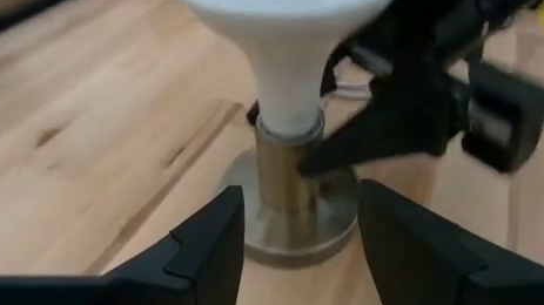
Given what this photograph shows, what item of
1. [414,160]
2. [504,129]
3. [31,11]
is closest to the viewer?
[504,129]

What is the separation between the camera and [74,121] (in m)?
0.349

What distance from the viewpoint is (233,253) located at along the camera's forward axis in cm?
8.9

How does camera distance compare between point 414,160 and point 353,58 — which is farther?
point 414,160

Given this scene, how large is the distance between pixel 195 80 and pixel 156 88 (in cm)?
4.1

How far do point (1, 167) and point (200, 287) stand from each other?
322 mm

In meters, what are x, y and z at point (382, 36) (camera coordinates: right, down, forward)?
(0.063, -0.066, 0.214)

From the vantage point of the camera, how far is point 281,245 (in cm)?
23.9

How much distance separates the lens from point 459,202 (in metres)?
0.280

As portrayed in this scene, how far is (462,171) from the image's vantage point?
0.987 ft

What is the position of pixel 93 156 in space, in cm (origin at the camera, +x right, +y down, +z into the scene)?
(-14.9, 0.3, 31.5)

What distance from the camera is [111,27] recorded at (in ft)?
1.604

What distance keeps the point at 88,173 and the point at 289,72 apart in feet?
0.694

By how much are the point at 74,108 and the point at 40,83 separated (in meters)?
0.070

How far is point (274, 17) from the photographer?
0.437 ft

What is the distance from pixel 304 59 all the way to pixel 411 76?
6.2cm

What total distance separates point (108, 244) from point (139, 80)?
0.660ft

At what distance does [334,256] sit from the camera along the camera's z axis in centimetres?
24.8

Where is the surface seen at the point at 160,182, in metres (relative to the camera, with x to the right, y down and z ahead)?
(-0.087, 0.023, 0.295)

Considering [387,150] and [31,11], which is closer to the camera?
[387,150]

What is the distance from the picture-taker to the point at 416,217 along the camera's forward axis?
8.2cm

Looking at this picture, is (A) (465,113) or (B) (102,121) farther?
(B) (102,121)

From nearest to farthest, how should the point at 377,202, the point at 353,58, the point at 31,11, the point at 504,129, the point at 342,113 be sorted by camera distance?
1. the point at 377,202
2. the point at 504,129
3. the point at 353,58
4. the point at 342,113
5. the point at 31,11
